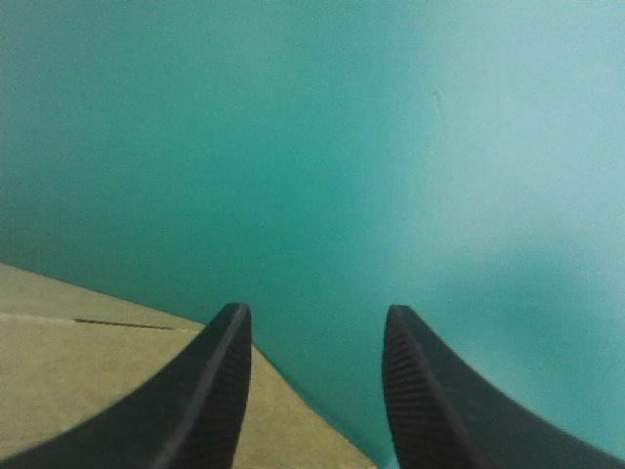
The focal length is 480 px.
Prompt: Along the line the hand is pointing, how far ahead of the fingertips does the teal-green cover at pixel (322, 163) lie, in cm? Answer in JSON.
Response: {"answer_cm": 16.3}

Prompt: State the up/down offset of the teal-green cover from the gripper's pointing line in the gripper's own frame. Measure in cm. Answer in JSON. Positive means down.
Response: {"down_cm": -0.2}

